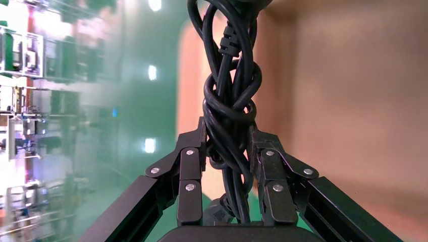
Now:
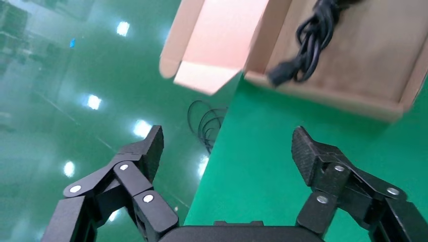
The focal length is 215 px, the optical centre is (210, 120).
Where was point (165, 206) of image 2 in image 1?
on the gripper
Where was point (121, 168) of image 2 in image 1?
on the gripper
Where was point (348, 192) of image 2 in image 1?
on the gripper
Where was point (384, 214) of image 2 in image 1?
on the gripper
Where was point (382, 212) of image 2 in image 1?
on the gripper
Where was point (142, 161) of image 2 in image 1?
on the gripper
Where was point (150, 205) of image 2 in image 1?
on the gripper
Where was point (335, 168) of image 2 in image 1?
on the gripper
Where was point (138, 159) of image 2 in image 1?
on the gripper
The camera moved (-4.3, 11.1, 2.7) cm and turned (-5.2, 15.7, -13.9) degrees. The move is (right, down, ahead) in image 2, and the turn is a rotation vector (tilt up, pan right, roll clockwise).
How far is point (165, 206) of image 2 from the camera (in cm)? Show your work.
Match in image 1: it moves with the camera, so can't triangulate
Depth by eye: about 8.3 cm
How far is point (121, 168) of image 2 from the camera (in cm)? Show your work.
Match in image 1: it moves with the camera, so can't triangulate
Depth by eye: about 10.7 cm
